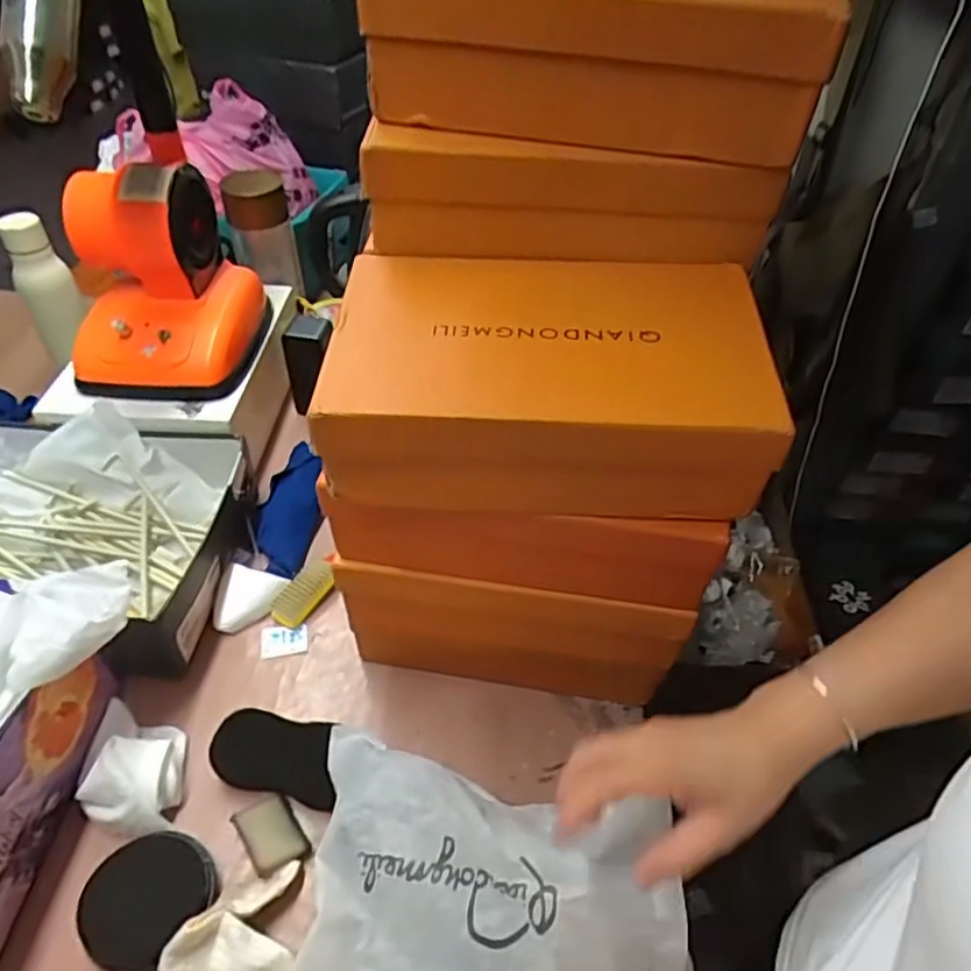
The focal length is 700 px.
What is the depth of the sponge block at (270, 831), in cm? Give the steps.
Edge pixels: (256, 802), (286, 864)
Real size ≈ 5.6 cm
Size in pixels = √((286 − 256)² + (864 − 802)²) = 69 px
Distance from the camera = focal length × real size / size in pixels = 700 × 5.6 / 69 = 56.8 cm
